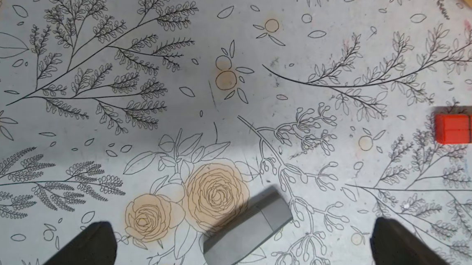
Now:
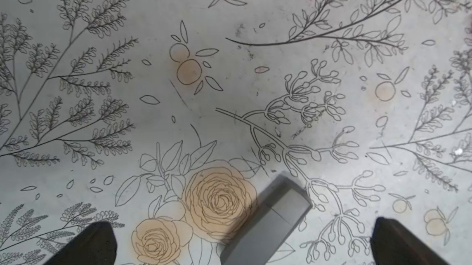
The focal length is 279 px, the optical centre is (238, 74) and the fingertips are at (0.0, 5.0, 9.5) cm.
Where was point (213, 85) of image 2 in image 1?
[242, 97]
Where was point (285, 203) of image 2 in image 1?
[272, 209]
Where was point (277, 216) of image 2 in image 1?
[263, 219]
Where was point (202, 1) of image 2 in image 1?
[253, 32]
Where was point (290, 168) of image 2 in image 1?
[281, 183]
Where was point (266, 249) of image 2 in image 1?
[244, 248]
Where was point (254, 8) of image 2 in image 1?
[289, 51]
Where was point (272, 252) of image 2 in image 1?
[246, 254]
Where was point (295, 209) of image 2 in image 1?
[277, 218]
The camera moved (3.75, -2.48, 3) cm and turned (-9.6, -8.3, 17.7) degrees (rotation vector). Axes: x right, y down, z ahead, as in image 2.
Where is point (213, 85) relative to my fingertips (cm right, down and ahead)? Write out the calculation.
In image 1: (242, 97)
Lens distortion: small
With the camera's turn undone = (242, 97) rotated by (9.6, 8.3, -17.7) degrees = (282, 42)
Parallax in x = 282 - 213 = 69 px
Pixels from centre = 282 - 238 = 44 px
Depth = (focal length * move right - pixels from centre * move ahead) / parallax = (279 * 3.75 - 44 * 3) / 69 = (1046.25 - 132) / 69 = 914.25 / 69 = 13.2 cm
Right of the camera = (x - centre x) * depth / focal length = (213 - 238) * 13.2 / 279 = -1.2 cm
Down from the camera = (y - centre y) * depth / focal length = (85 - 74) * 13.2 / 279 = 0.5 cm
Offset = (right, down, depth) - fingertips = (-1.2, 0.5, 13.2) - (0.0, 5.0, 9.5) = (-1.2, -4.5, 3.7) cm
If I closed now, would that point be between the fingertips? no
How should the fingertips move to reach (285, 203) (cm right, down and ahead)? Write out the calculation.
In image 1: (272, 209)
Lens distortion: small
With the camera's turn undone = (272, 209) rotated by (9.6, 8.3, -17.7) degrees = (342, 138)
Parallax in y = 138 - 203 = -65 px
Pixels from centre = 138 - 74 = 64 px
Depth = (focal length * move down - pixels from centre * move ahead) / parallax = (279 * (-2.48) - 64 * 3) / (-65) = (-691.92 - 192) / (-65) = -883.92 / (-65) = 13.6 cm
Right of the camera: about 2.3 cm
Down from the camera: about 5.9 cm
Offset = (right, down, depth) - fingertips = (2.3, 5.9, 13.6) - (0.0, 5.0, 9.5) = (2.3, 0.9, 4.1) cm
If I closed now, would that point be between the fingertips? no
